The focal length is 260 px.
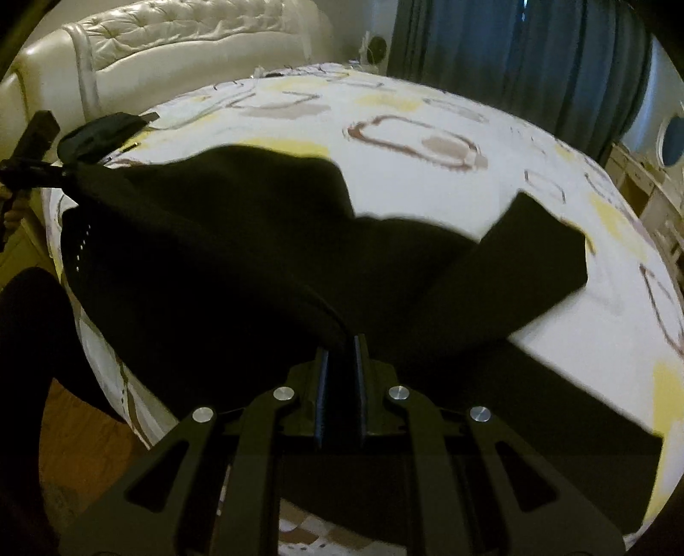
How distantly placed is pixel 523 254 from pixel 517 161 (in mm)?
402

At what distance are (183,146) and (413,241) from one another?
45.8cm

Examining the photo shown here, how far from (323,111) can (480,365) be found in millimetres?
597

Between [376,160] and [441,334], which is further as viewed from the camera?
[376,160]

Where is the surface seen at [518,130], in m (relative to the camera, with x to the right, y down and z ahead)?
(0.733, -0.630, 0.783)

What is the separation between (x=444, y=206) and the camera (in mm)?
290

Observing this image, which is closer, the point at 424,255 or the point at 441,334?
the point at 441,334

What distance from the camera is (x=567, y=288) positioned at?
218 mm

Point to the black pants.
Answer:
[240, 257]

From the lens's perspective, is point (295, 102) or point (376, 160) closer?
point (376, 160)

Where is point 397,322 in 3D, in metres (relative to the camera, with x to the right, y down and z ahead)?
(0.038, 0.029, 0.178)

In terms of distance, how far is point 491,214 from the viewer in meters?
0.29

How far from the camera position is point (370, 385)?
0.281ft

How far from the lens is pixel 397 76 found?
2292mm

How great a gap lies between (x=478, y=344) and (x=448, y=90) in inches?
121.76

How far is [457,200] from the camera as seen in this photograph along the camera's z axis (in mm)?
303

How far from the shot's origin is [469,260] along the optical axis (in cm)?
21.9

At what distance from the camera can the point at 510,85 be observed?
174.5 cm
